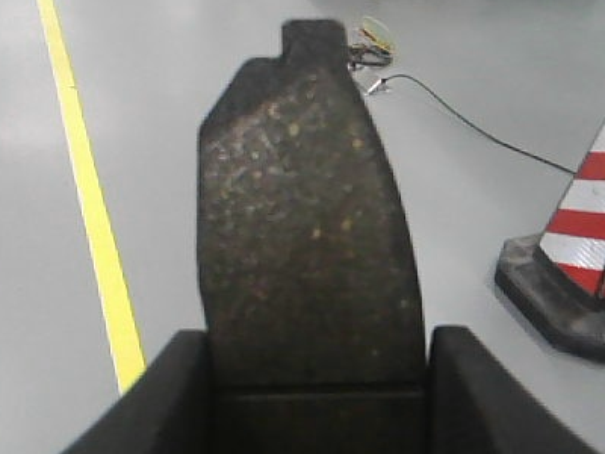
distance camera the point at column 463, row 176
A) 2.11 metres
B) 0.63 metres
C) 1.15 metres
A
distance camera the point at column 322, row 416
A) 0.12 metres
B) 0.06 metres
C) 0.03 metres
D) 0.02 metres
A
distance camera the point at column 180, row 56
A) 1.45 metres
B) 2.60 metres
B
